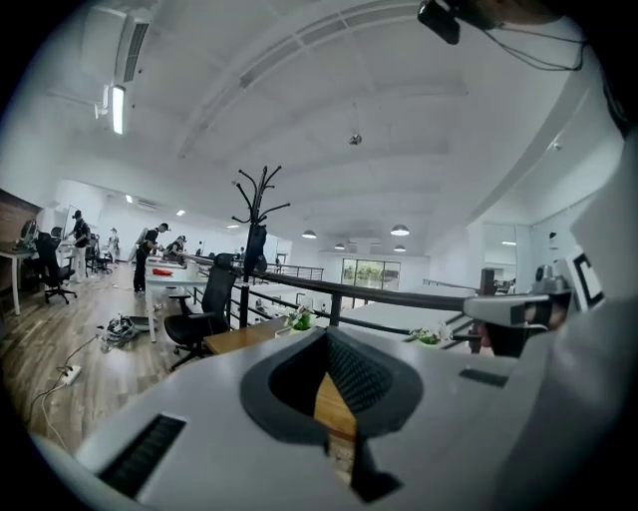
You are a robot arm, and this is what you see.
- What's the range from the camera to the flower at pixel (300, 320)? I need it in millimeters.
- It's roughly 660 mm from the lens.
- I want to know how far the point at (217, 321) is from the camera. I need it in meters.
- Its depth is about 1.185 m.
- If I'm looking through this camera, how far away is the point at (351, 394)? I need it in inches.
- Estimated at 2.7 in.
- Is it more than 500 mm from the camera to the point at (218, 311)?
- Yes
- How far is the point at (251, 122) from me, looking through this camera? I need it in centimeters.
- The depth is 210.1 cm.
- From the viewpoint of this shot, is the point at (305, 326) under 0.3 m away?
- No
